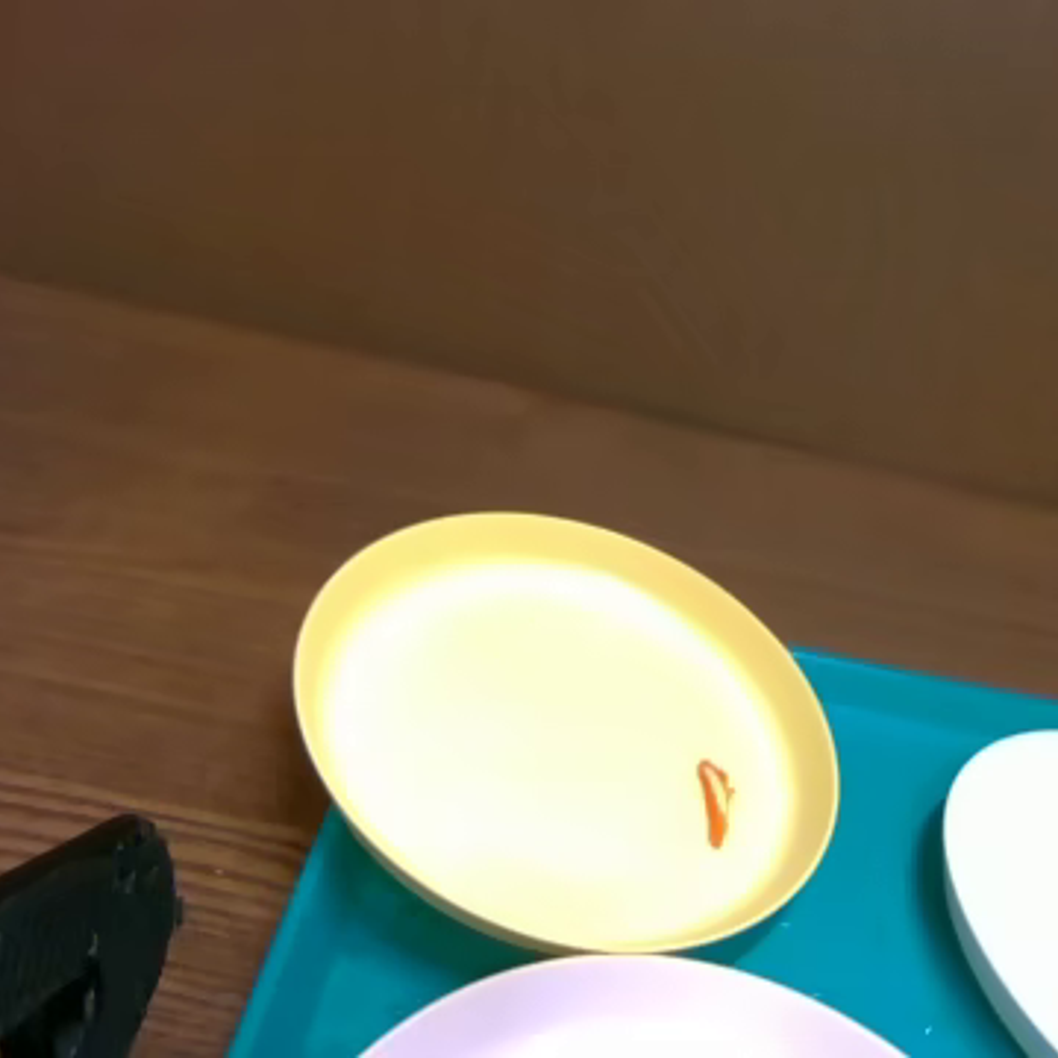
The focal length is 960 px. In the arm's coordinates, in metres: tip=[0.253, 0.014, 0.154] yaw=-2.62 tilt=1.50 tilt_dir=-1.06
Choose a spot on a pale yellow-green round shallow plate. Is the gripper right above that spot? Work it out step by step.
Pale yellow-green round shallow plate: at (542, 677)
Going straight down, the gripper lands: below the image
Gap right in the image ≈ 0.000 m
Gap up in the image ≈ 0.210 m
Image right, in the arm's axes = (cos(yaw), sin(yaw)) = (cos(-2.62), sin(-2.62)) = (-0.867, -0.498)
Image up, in the arm's axes = (-sin(yaw), cos(yaw)) = (0.498, -0.867)
Move = gap right × image right + gap up × image up = 0.000 × (-0.867, -0.498) + 0.210 × (0.498, -0.867) = (0.105, -0.182) m
Target = tip + move = (0.253, 0.014) + (0.105, -0.182) = (0.358, -0.168) m
Length of the move = √(0.105² + (-0.182)²) = 0.210 m
Lined up (within 0.02 m)? 0.210 ≥ 0.02, so no
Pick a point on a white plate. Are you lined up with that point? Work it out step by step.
White plate: at (1056, 789)
Going straight down, the gripper lands: below the image
Gap right in the image ≈ 0.201 m
Gap up in the image ≈ 0.201 m
Image right, in the arm's axes = (cos(yaw), sin(yaw)) = (cos(-2.62), sin(-2.62)) = (-0.867, -0.498)
Image up, in the arm's axes = (-sin(yaw), cos(yaw)) = (0.498, -0.867)
Move = gap right × image right + gap up × image up = 0.201 × (-0.867, -0.498) + 0.201 × (0.498, -0.867) = (-0.074, -0.274) m
Target = tip + move = (0.253, 0.014) + (-0.074, -0.274) = (0.179, -0.260) m
Length of the move = √((-0.074)² + (-0.274)²) = 0.284 m
Lined up (within 0.02 m)? 0.284 ≥ 0.02, so no
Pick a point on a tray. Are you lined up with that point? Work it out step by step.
Tray: at (371, 953)
Going straight down, the gripper lands: below the image
Gap right in the image ≈ -0.034 m
Gap up in the image ≈ 0.100 m
Image right, in the arm's axes = (cos(yaw), sin(yaw)) = (cos(-2.62), sin(-2.62)) = (-0.867, -0.498)
Image up, in the arm's axes = (-sin(yaw), cos(yaw)) = (0.498, -0.867)
Move = gap right × image right + gap up × image up = -0.034 × (-0.867, -0.498) + 0.100 × (0.498, -0.867) = (0.079, -0.070) m
Target = tip + move = (0.253, 0.014) + (0.079, -0.070) = (0.332, -0.056) m
Length of the move = √(0.079² + (-0.070)²) = 0.106 m
Lined up (within 0.02 m)? 0.106 ≥ 0.02, so no
